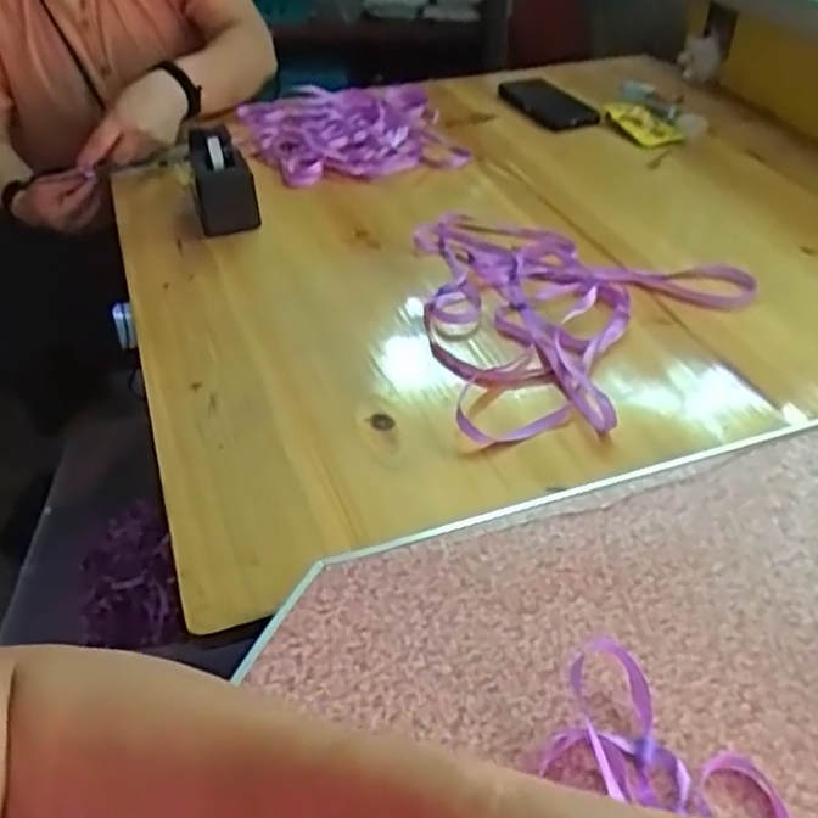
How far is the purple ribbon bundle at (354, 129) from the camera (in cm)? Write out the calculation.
Endpoints: (238, 110), (470, 158)
True span ≈ 31.3 cm
Apparent span = sqrt((470 - 238)^2 + (158 - 110)^2) = 237 px
Focal length ≈ 820 px
Depth = focal length * true span / apparent span = 820 * 31.3 / 237 = 108.3 cm
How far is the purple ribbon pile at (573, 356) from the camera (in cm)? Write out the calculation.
Endpoints: (413, 237), (754, 298)
True span ≈ 32.3 cm
Apparent span = sqrt((754 - 413)^2 + (298 - 237)^2) = 346 px
Depth = focal length * true span / apparent span = 820 * 32.3 / 346 = 76.5 cm
